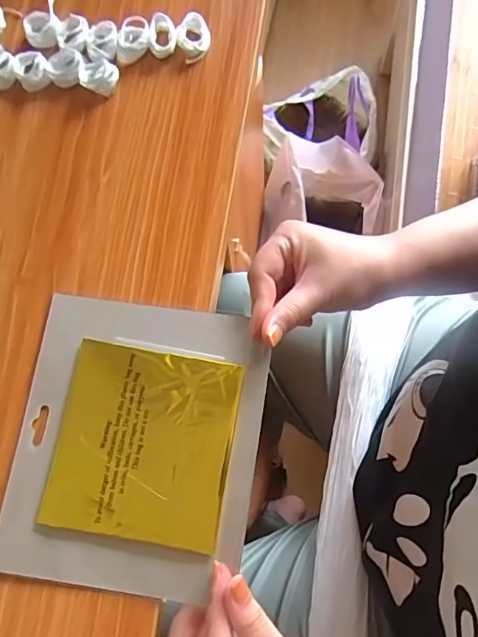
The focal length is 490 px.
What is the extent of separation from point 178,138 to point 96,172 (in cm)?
7.0

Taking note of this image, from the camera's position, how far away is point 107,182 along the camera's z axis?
0.402 metres

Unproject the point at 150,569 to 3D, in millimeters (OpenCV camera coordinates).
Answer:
(-56, 160, 297)

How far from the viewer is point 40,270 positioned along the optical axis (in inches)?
14.79

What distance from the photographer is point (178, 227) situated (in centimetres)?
39.1

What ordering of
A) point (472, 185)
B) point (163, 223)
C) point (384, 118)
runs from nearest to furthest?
point (163, 223), point (472, 185), point (384, 118)

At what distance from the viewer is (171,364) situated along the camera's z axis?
341mm

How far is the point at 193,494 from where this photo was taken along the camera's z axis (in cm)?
31.1

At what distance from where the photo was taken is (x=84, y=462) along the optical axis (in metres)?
0.319

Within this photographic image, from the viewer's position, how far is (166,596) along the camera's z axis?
0.292m

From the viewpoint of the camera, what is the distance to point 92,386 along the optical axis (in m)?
0.338

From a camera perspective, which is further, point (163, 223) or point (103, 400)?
point (163, 223)

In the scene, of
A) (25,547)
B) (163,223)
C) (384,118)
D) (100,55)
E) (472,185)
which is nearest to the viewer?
(25,547)

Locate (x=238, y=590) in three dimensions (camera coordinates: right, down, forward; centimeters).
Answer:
(0.0, 15.8, 26.9)

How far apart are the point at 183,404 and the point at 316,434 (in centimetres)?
31.3

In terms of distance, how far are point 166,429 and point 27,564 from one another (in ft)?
0.403

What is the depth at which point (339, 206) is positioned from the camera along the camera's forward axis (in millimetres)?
1075

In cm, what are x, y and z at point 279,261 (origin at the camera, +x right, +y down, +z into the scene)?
(2.8, -3.8, 34.9)

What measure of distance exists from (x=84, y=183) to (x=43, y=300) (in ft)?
0.324

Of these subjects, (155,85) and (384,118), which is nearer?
(155,85)

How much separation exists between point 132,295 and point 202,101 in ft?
0.561

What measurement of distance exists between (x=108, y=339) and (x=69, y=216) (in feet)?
0.349

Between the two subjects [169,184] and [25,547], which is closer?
[25,547]
